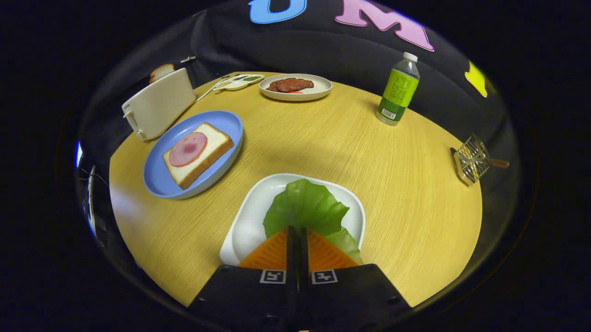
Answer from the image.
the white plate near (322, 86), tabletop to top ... 3.1 cm
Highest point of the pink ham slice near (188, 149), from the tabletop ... 2.7 cm
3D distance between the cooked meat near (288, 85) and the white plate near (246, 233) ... 38.2 cm
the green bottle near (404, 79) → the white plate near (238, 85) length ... 46.5 cm
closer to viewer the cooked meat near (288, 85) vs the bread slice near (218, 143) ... The bread slice
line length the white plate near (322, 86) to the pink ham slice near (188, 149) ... 39.2 cm
